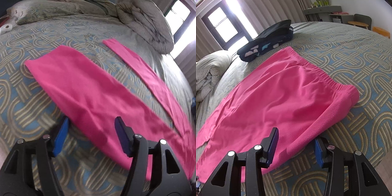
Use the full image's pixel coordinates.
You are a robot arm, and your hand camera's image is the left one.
[request] Pixel column 119, row 24 vs pixel column 117, row 38: how much deeper into the scene is the first (centimetres)? Roughly is fine. Leave out the unit.
[reply] 20
[request] Work out how far the bunched grey duvet at column 148, row 25 is from the camera's viewpoint. Give it in centimetres. Roughly is fine. Leave out the unit.
[reply] 53
[request] What's the z-distance of pixel column 29, row 105 from the camera (centimetres)? Roughly is fine. Leave out the unit.
[reply] 9
[request] the depth at pixel column 71, row 163 (centimetres)? Roughly is fine. Leave out the unit.
[reply] 8
[request] I'd like the distance from the camera to pixel column 38, row 85. Give it in centimetres. Roughly is fine. Leave out the unit.
[reply] 11
[request] Is pixel column 95, row 100 out past 7 centimetres from the camera?
[reply] yes
[request] depth from camera for pixel column 23, row 46
Give it in centimetres. Roughly is fine. Leave out the unit.
[reply] 13
